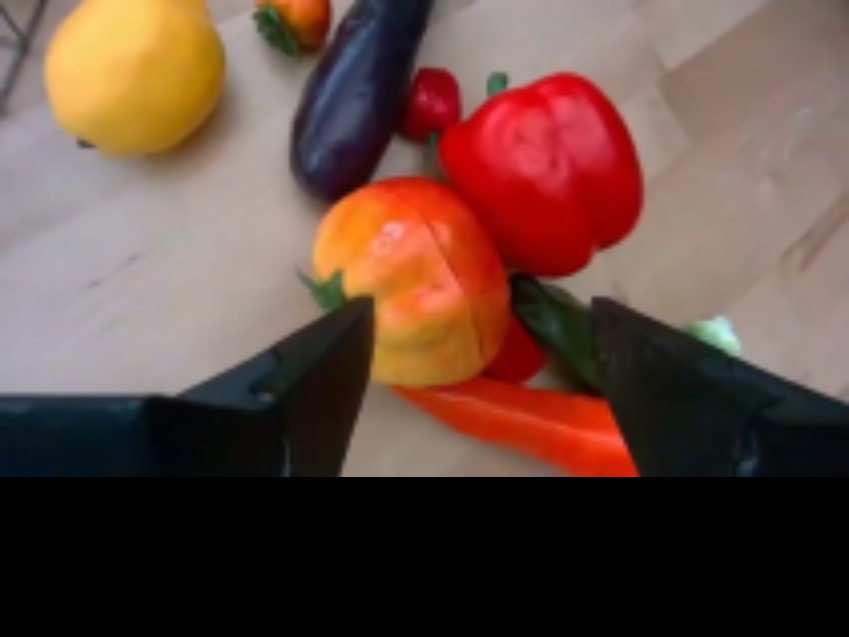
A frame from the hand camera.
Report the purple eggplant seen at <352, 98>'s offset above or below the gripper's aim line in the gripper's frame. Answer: up by 5.1 cm
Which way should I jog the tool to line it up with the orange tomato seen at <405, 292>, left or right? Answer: left
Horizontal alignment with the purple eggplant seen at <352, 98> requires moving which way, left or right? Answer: left
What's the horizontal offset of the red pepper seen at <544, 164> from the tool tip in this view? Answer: right by 3.1 cm
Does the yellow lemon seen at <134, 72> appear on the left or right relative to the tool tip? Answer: left
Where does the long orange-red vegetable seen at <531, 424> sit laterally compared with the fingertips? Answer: right by 3.5 cm
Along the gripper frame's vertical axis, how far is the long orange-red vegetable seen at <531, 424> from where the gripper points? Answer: down by 8.3 cm
